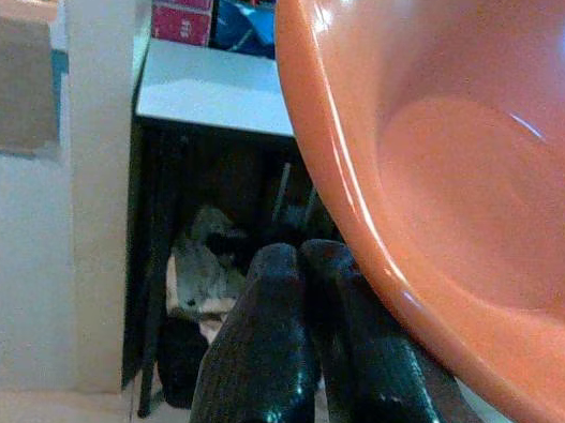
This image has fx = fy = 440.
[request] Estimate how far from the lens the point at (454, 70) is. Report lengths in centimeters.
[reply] 13.1 cm
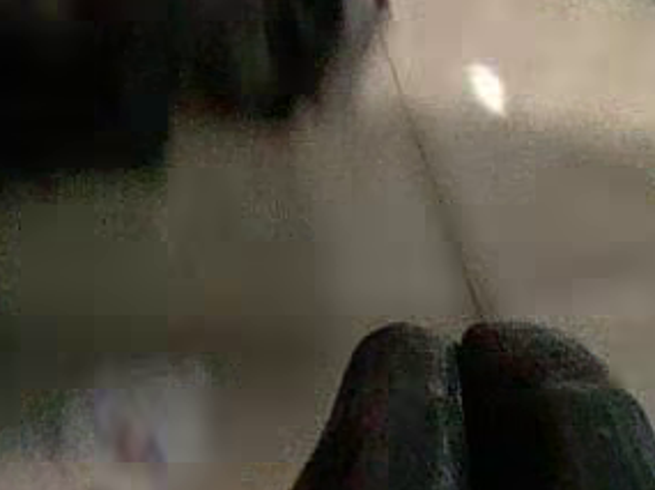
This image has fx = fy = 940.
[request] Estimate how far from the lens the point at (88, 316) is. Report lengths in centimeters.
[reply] 86.4 cm
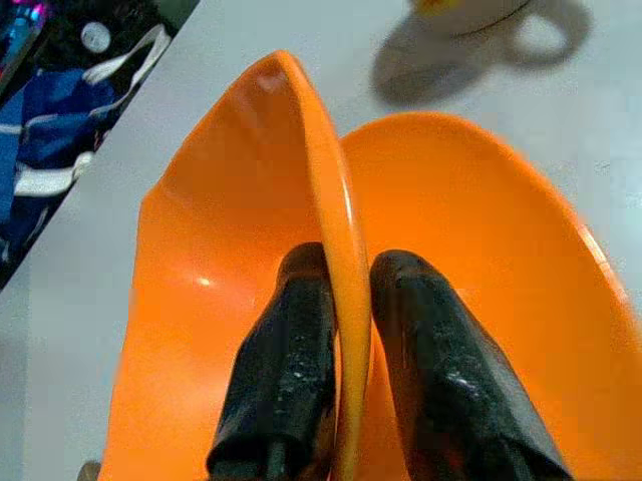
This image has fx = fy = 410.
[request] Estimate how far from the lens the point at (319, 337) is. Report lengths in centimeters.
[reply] 6.4 cm
